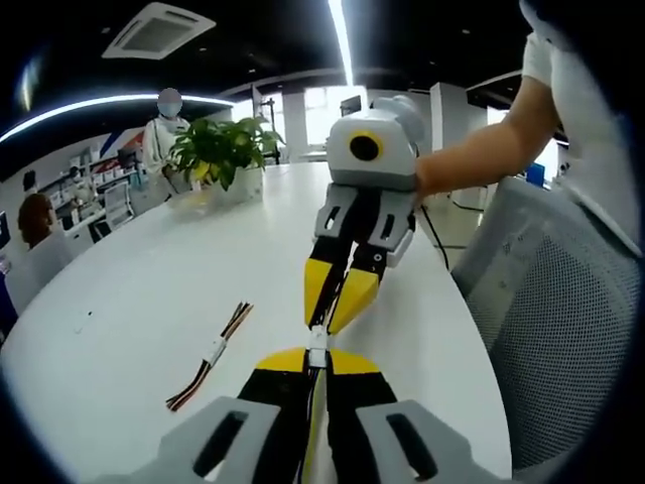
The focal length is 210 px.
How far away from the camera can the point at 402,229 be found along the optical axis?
155 mm

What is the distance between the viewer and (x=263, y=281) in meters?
0.289

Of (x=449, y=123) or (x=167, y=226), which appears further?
(x=449, y=123)

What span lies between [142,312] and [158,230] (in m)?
0.434

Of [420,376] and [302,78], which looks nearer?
[420,376]

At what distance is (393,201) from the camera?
17.1 centimetres

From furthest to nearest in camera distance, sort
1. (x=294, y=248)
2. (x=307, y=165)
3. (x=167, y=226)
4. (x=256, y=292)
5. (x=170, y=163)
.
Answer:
(x=307, y=165), (x=170, y=163), (x=167, y=226), (x=294, y=248), (x=256, y=292)

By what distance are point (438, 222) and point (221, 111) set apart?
19.653 ft

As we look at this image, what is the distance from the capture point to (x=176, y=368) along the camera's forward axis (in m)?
0.157

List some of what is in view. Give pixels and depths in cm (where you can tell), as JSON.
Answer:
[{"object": "white table", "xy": [131, 303]}, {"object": "small white JST connector", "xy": [317, 356], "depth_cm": 11.8}]

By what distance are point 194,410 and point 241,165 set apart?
0.662 m

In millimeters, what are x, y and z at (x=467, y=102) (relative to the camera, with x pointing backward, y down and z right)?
(-2983, -3293, 3260)

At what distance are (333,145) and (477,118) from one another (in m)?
5.406

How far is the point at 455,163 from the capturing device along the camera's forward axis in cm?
23.1

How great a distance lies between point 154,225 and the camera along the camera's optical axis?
1.967ft

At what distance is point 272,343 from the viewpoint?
195mm

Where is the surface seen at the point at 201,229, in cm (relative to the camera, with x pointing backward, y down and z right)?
(-49.5, -5.7, -31.1)

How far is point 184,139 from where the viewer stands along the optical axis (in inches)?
20.59
